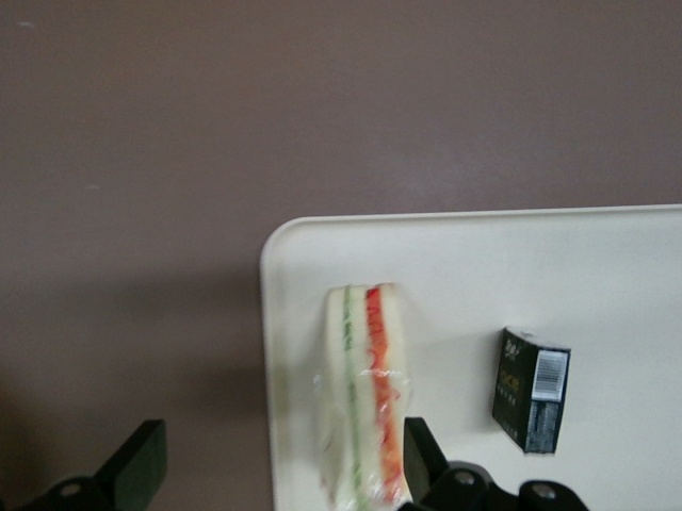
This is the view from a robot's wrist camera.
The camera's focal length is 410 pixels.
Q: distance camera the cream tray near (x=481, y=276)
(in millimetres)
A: 313 millimetres
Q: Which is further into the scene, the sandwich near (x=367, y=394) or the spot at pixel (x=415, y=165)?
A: the spot at pixel (x=415, y=165)
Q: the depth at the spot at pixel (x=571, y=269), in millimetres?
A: 316 millimetres
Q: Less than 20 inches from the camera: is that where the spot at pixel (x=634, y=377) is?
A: yes
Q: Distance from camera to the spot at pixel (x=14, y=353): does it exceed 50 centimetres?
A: no
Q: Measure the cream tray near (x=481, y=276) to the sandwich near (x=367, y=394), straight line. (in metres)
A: 0.131 metres
